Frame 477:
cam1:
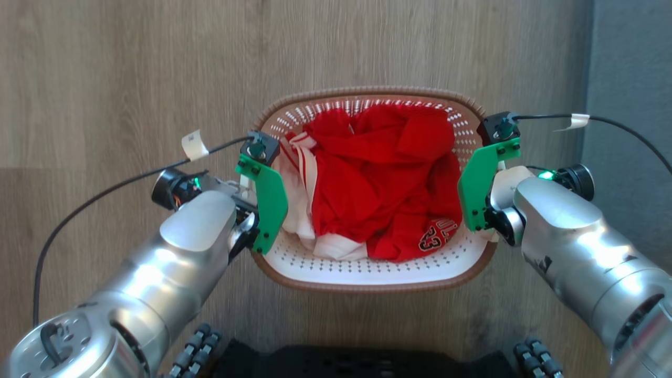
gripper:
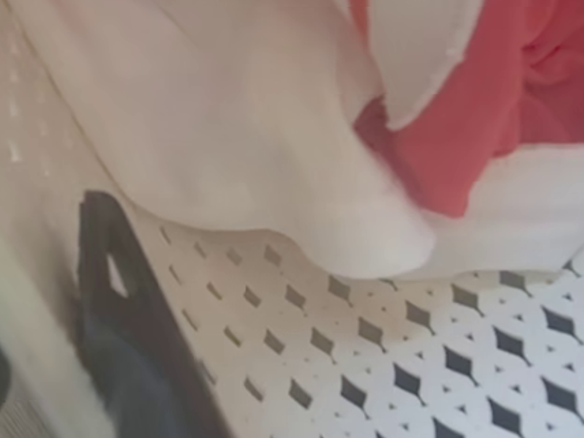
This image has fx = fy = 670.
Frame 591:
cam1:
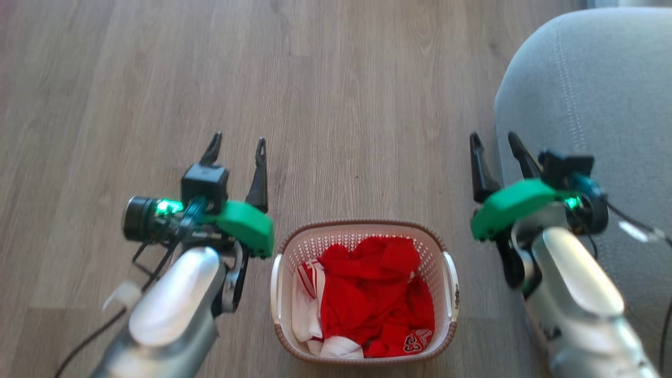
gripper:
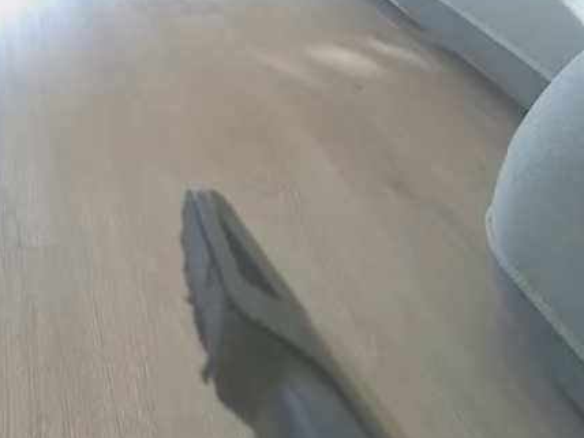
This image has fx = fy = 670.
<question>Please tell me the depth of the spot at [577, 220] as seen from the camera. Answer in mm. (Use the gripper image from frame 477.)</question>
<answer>182</answer>
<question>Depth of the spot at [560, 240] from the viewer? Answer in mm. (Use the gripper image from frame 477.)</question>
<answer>185</answer>
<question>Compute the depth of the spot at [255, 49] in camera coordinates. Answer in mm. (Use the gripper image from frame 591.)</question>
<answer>1185</answer>
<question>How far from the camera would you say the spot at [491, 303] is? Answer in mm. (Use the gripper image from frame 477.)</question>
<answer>187</answer>
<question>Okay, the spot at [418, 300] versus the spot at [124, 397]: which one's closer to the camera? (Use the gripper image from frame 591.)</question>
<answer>spot at [124, 397]</answer>
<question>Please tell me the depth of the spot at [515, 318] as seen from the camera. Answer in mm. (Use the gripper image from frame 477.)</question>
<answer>187</answer>
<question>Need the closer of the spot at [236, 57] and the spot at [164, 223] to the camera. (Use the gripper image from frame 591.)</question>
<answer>spot at [164, 223]</answer>
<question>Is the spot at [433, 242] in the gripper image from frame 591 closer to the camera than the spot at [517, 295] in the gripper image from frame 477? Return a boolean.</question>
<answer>False</answer>
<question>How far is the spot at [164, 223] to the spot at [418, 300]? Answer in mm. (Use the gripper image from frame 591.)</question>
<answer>293</answer>
